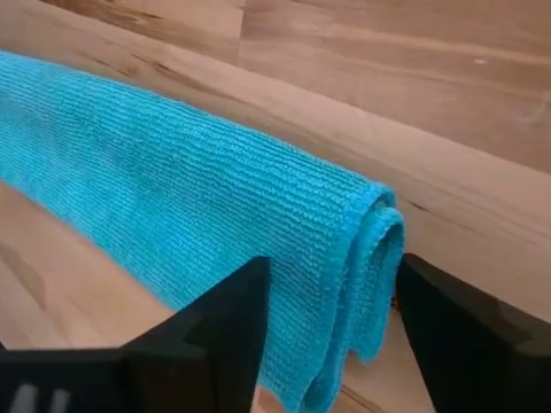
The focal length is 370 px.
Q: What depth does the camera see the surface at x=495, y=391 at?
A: Its depth is about 59 mm.
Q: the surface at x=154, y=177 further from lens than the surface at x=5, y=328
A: no
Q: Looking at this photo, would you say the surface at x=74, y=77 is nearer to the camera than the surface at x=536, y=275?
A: no
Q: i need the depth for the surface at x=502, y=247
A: Looks like 88 mm.
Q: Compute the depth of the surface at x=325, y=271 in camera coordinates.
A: Somewhere near 94 mm.
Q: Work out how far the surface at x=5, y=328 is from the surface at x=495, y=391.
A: About 418 mm apart.
